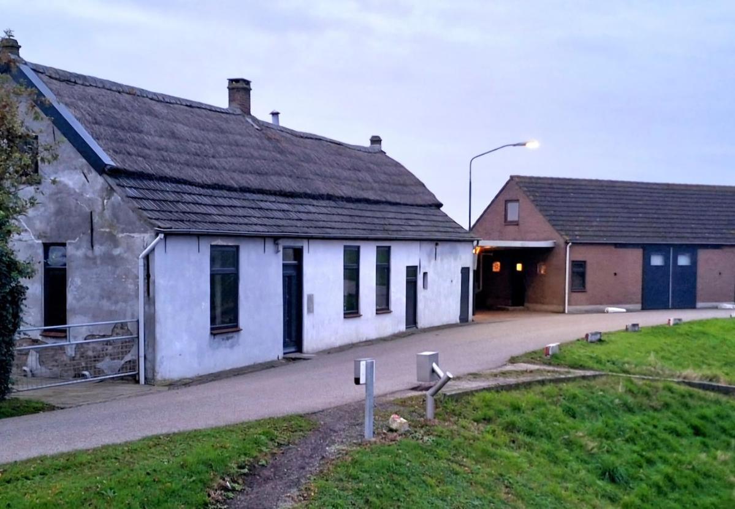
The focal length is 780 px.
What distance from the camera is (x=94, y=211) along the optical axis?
16062mm

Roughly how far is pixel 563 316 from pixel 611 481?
19228mm

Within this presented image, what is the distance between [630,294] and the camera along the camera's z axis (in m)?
34.8

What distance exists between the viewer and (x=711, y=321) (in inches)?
1108

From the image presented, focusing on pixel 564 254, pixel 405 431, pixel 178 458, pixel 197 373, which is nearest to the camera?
pixel 178 458

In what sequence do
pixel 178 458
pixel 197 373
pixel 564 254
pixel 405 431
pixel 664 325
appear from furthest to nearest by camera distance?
pixel 564 254
pixel 664 325
pixel 197 373
pixel 405 431
pixel 178 458

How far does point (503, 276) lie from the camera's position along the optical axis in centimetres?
3622

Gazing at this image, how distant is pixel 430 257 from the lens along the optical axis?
85.8 ft

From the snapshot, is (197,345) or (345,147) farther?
(345,147)

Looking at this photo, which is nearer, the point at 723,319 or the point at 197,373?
the point at 197,373

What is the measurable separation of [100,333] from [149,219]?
254 centimetres

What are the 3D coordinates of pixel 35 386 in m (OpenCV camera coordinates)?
(-6.29, 2.49, 14.77)

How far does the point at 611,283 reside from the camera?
3431cm

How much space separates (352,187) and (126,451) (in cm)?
1654

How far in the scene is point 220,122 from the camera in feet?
73.2

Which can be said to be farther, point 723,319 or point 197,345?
point 723,319

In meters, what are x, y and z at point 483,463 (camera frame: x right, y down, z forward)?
(1.64, 2.94, 11.01)

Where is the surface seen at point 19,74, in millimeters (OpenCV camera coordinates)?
(-7442, -3845, 16688)

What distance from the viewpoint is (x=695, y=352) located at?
23.0 meters

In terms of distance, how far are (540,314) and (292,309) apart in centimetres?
1609

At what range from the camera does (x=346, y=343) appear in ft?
70.9

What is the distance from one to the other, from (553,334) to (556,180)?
15052mm

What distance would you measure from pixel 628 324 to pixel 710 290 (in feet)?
38.2
